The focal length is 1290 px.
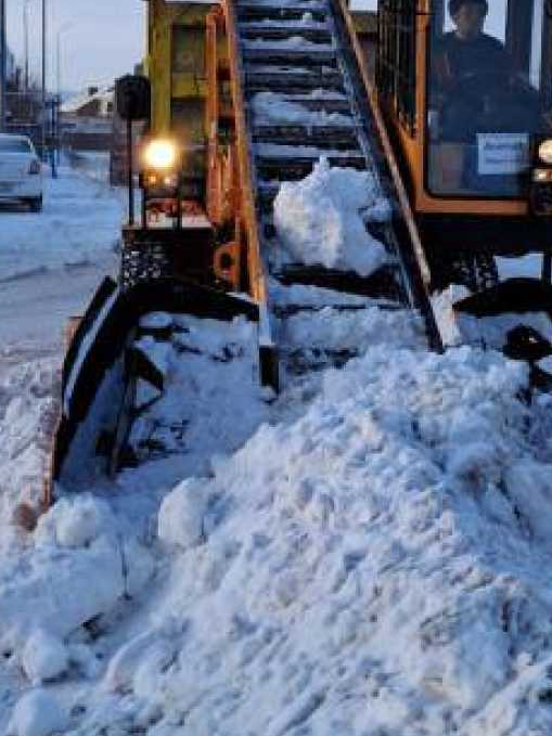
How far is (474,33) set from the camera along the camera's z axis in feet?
23.6

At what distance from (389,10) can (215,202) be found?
1.90m

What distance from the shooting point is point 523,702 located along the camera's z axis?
3.19m

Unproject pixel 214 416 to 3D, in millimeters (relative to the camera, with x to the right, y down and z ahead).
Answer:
(-267, 206, 5808)

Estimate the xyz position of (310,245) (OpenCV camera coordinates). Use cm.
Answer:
(18, -63, 667)

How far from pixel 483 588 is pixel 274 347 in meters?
2.43

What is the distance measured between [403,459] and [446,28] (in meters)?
3.37

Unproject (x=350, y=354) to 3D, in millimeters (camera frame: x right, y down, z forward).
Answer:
(354, -64, 6122)

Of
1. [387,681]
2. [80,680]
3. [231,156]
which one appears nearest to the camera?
[387,681]

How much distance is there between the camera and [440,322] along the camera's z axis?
7327mm

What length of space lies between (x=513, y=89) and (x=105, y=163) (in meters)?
59.2

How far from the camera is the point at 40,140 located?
55.8 m

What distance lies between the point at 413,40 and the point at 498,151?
79cm

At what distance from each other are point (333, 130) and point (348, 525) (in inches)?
143

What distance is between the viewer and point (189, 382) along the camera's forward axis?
19.5 feet

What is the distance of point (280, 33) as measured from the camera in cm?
802

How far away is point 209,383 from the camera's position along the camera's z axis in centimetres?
593

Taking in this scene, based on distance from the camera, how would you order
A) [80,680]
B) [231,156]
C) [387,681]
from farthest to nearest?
[231,156] > [80,680] > [387,681]

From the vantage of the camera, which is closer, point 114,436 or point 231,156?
point 114,436

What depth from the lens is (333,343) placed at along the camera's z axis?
6.20 meters

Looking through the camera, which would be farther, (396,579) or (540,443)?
(540,443)

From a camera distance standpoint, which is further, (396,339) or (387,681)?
(396,339)

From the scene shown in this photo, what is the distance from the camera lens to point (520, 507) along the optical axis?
15.9 feet
